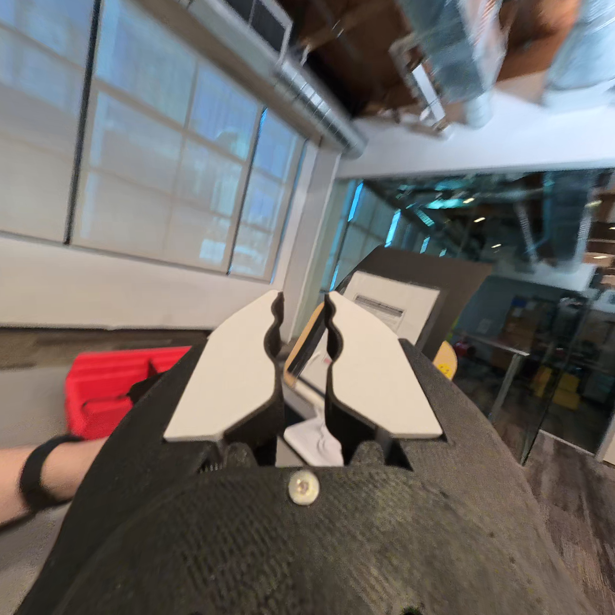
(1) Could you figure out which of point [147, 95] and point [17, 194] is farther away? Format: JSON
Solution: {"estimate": "point [147, 95]"}
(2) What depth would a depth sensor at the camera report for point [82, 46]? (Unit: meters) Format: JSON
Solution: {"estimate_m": 2.00}
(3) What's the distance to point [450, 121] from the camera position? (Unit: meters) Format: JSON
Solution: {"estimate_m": 2.64}
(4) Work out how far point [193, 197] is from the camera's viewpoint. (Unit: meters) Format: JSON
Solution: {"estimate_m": 2.86}
